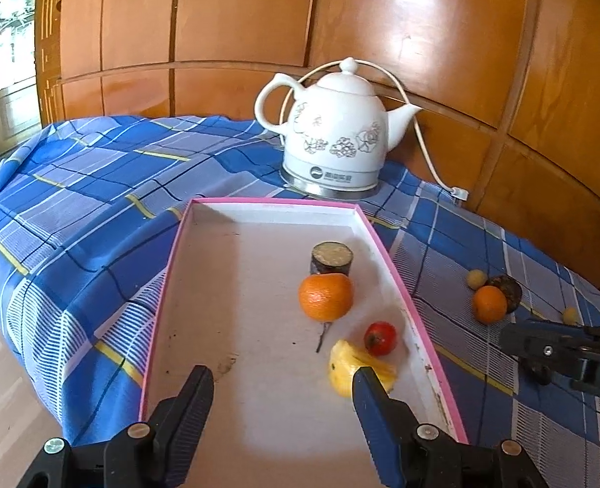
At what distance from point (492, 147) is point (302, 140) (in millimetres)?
350

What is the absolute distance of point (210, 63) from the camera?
60.7 cm

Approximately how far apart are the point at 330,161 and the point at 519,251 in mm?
349

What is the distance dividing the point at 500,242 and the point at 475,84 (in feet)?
0.899

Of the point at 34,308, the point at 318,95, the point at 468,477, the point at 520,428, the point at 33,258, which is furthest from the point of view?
the point at 318,95

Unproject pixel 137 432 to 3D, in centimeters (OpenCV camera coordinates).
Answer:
(-4.4, 5.0, 6.1)

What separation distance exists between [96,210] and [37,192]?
19.2 cm

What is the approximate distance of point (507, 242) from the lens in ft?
1.399

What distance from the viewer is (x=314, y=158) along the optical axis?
38.9 centimetres

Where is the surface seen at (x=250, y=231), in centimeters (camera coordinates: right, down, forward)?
(-5.1, -1.3, 31.4)

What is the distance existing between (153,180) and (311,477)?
37.5cm

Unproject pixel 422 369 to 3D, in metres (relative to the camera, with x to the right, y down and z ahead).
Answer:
(0.090, 0.087, 0.191)

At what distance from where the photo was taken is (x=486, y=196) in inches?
19.27

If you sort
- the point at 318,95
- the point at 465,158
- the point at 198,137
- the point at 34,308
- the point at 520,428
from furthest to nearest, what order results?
the point at 198,137
the point at 465,158
the point at 318,95
the point at 34,308
the point at 520,428

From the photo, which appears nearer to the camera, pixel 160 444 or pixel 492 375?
pixel 160 444

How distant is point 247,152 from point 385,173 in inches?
9.75

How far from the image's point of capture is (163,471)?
52 millimetres

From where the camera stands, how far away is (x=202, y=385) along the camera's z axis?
9.3 cm

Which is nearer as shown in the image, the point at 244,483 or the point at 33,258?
the point at 244,483

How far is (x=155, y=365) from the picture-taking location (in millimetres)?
157

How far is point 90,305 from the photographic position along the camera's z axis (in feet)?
0.621

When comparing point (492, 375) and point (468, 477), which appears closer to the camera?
point (468, 477)

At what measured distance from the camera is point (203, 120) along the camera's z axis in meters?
0.664
